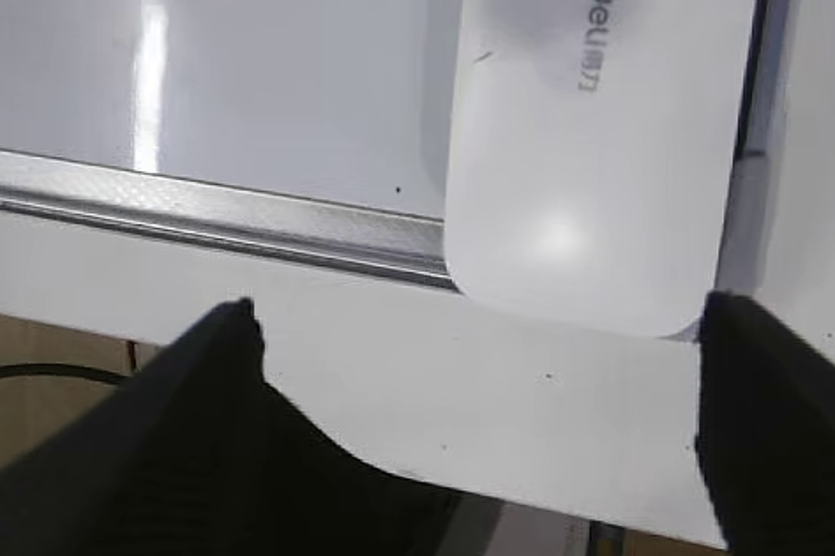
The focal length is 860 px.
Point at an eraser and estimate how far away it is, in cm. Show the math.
Pixel: (613, 45)
Opposite edges: (462, 26), (745, 63)
Apparent span = √((745 − 462)² + (63 − 26)²) = 285 px
Real span ≈ 6.1 cm
Depth = focal length × real span / apparent span = 860 × 6.1 / 285 = 18.4 cm
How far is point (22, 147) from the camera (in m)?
0.26
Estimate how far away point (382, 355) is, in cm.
25.3
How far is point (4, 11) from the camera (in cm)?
25.9
